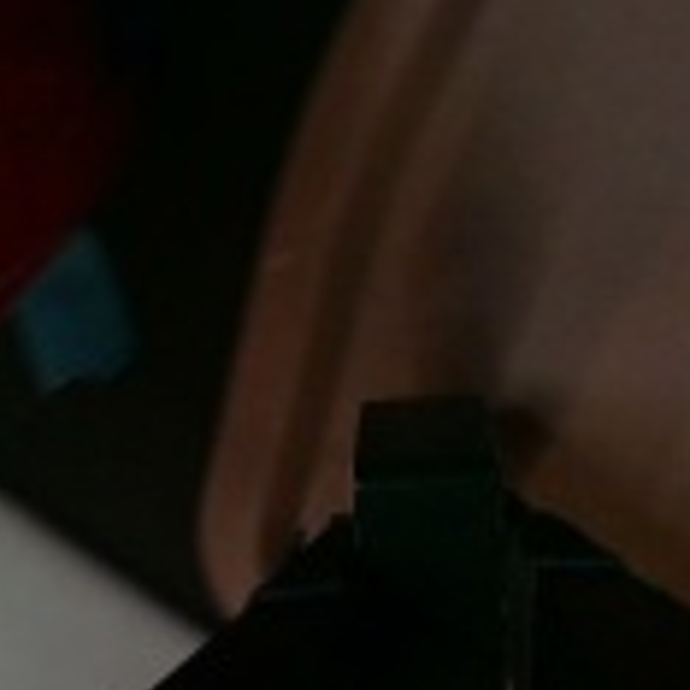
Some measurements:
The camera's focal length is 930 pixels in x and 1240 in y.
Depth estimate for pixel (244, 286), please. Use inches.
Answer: Pixel (244, 286) lies at roughly 7 inches from the camera.
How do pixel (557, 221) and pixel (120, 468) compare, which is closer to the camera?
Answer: For pixel (557, 221) versus pixel (120, 468), closer to the camera is pixel (557, 221).
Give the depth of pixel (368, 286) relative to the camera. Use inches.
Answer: Measured from the camera, pixel (368, 286) is 7 inches away.
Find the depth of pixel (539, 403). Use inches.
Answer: By my estimate, pixel (539, 403) is 7 inches from the camera.
